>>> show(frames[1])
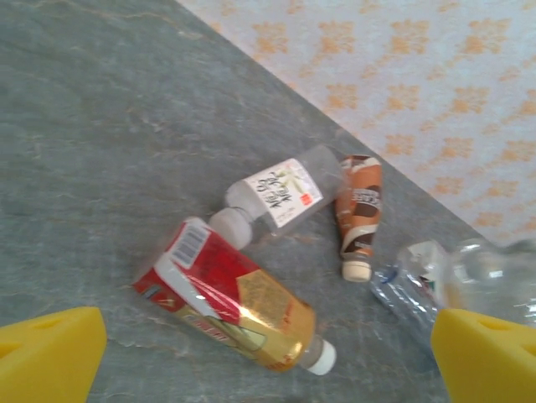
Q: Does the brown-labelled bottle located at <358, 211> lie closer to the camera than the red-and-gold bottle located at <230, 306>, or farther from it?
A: farther
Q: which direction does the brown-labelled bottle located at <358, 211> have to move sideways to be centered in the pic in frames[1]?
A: left
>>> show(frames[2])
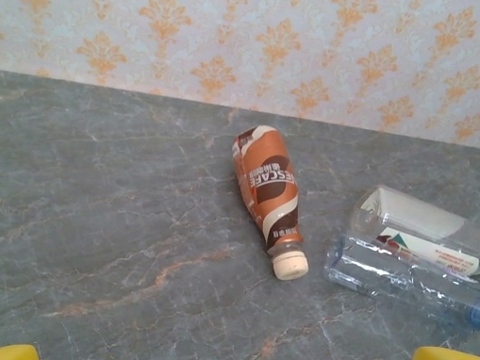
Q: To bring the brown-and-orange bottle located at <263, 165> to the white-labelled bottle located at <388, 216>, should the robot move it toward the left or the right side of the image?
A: right
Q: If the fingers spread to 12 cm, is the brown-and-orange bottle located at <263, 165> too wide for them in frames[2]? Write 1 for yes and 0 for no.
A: 0
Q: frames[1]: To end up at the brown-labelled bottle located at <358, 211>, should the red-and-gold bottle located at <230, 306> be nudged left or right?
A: right
